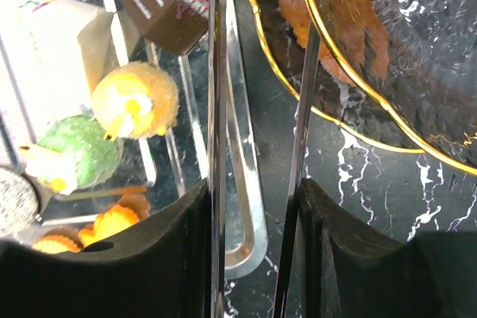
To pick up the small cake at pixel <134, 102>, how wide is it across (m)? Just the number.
0.056
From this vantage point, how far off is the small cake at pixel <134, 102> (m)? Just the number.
0.220
